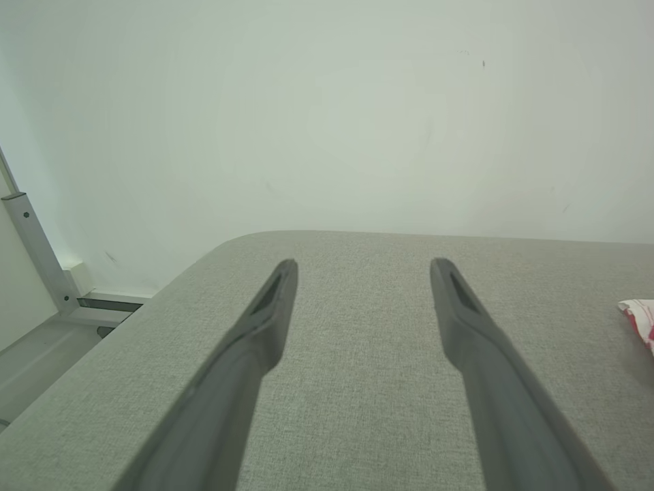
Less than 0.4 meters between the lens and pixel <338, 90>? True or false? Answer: False.
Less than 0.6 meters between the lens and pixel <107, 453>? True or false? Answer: True.
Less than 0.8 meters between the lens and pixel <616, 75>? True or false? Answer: True.
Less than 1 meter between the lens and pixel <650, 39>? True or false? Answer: True.
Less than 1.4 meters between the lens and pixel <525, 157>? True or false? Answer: True.
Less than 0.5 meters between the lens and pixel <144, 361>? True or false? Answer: True.
